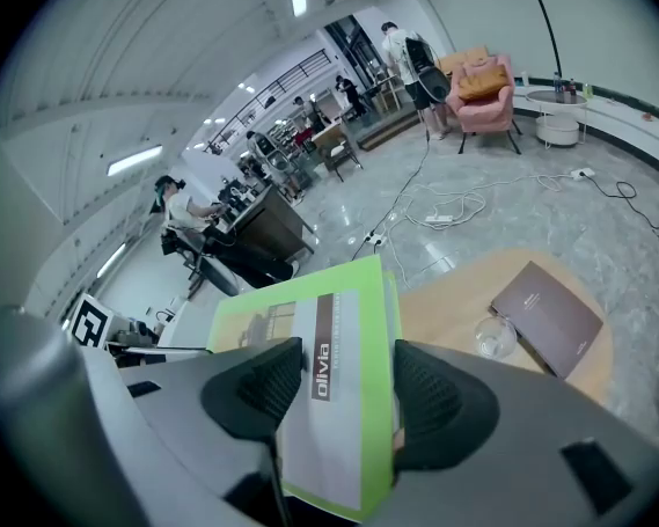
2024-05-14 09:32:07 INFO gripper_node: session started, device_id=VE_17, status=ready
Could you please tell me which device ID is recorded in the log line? The device ID recorded in the log line is VE_17.
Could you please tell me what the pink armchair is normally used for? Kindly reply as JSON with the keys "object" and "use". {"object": "pink armchair", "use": "sitting"}
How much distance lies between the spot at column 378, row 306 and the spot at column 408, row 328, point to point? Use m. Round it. 0.5 m
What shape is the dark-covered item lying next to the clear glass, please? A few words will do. Flat and rectangular
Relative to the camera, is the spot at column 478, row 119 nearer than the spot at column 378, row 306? No
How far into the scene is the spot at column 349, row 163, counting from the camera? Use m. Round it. 3.2 m
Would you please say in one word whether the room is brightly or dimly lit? Brightly
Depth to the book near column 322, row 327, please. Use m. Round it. 0.1 m
